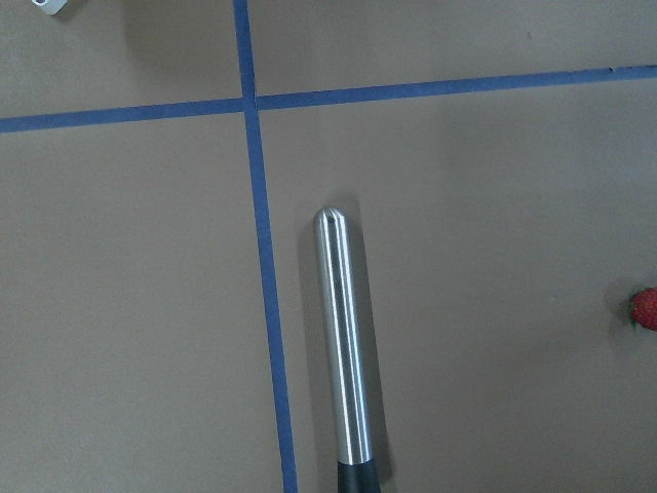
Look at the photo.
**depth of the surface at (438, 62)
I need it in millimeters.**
341 mm

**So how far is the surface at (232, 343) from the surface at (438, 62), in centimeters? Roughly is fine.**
25 cm

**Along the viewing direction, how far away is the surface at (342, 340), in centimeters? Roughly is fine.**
33 cm

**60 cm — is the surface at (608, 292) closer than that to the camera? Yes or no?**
yes

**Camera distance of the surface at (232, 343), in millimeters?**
335 mm

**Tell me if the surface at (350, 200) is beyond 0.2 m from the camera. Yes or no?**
yes

